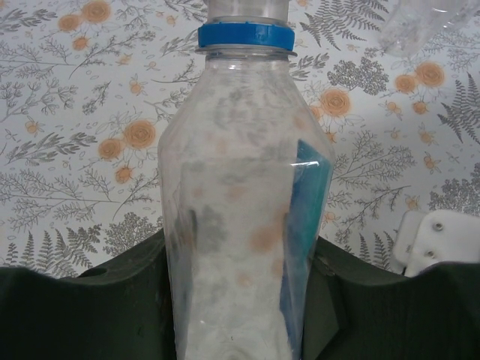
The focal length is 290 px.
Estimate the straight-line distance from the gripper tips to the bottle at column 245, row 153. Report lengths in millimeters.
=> Around 79 millimeters
